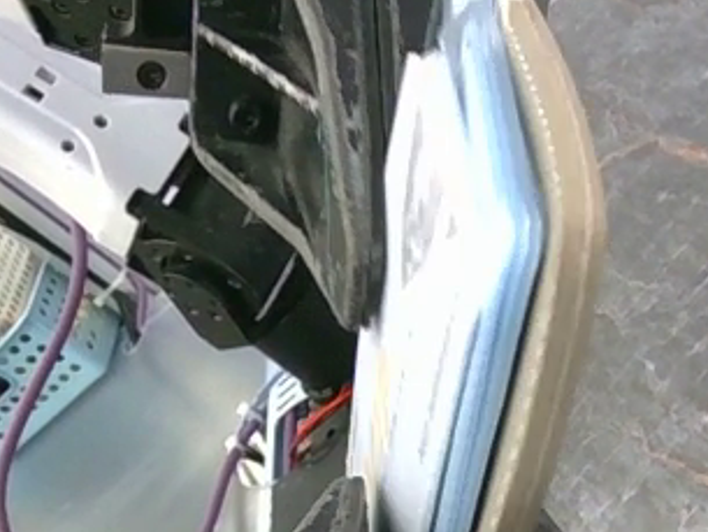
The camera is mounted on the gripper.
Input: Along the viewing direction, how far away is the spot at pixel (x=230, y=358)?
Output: 685 millimeters.
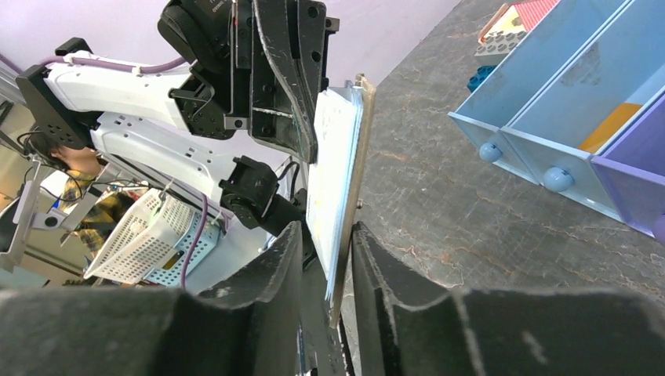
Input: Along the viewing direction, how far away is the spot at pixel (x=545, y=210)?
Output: 282 millimeters.
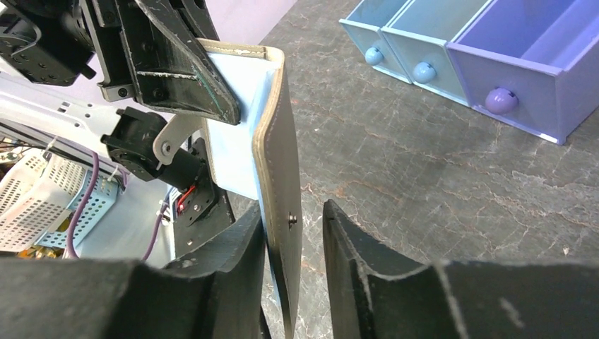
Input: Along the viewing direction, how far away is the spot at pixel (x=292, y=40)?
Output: 562 millimeters.
